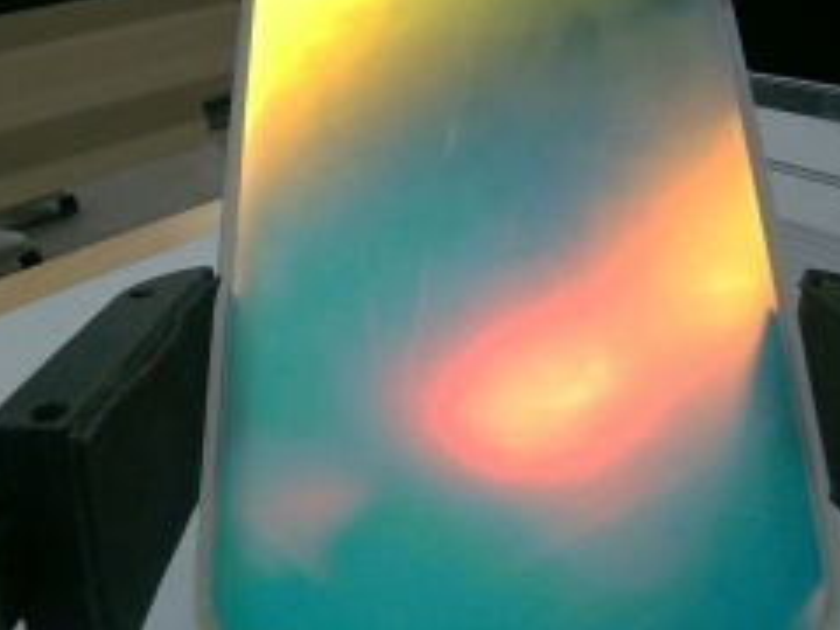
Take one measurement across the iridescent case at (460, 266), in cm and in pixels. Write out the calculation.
Actual size ≈ 6.8 cm
Edges: (222, 266), (768, 266)
Size in pixels = 768 - 222 = 546 px
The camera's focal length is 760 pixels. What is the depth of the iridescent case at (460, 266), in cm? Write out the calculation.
Distance = focal length × actual size / size in pixels = 760 × 6.8 / 546 = 9.5 cm
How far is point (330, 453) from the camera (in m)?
0.089
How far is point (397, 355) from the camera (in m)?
0.092
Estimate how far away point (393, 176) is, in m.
0.097
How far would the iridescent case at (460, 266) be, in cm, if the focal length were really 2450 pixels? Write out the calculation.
Distance = focal length × actual size / size in pixels = 2450 × 6.8 / 546 = 30.5 cm
